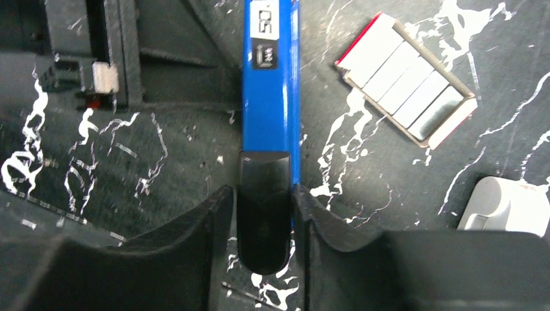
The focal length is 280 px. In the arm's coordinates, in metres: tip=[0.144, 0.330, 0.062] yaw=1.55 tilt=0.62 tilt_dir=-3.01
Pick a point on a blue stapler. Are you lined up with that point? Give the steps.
Blue stapler: pixel (269, 78)
Spot straight below the gripper: (260, 191)
Offset right in the image ≈ 0.005 m
Offset up in the image ≈ 0.058 m
Image right, in the arm's axes = (cos(yaw), sin(yaw)) = (cos(1.55), sin(1.55)) = (0.021, 1.000)
Image up, in the arm's axes = (-sin(yaw), cos(yaw)) = (-1.000, 0.021)
Move = offset right × image right + offset up × image up = 0.005 × (0.021, 1.000) + 0.058 × (-1.000, 0.021) = (-0.058, 0.006) m
Target = tip + move = (0.144, 0.330) + (-0.058, 0.006) = (0.086, 0.336) m
Length of the move = √((-0.058)² + 0.006²) = 0.058 m
Lined up (within 0.02 m)? 0.058 ≥ 0.02, so no
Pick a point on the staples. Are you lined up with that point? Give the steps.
Staples: pixel (405, 78)
Spot straight below the gripper: (260, 191)
Offset right in the image ≈ 0.083 m
Offset up in the image ≈ 0.060 m
Image right, in the arm's axes = (cos(yaw), sin(yaw)) = (cos(1.55), sin(1.55)) = (0.021, 1.000)
Image up, in the arm's axes = (-sin(yaw), cos(yaw)) = (-1.000, 0.021)
Move = offset right × image right + offset up × image up = 0.083 × (0.021, 1.000) + 0.060 × (-1.000, 0.021) = (-0.058, 0.084) m
Target = tip + move = (0.144, 0.330) + (-0.058, 0.084) = (0.086, 0.414) m
Length of the move = √((-0.058)² + 0.084²) = 0.102 m
Lined up (within 0.02 m)? 0.102 ≥ 0.02, so no
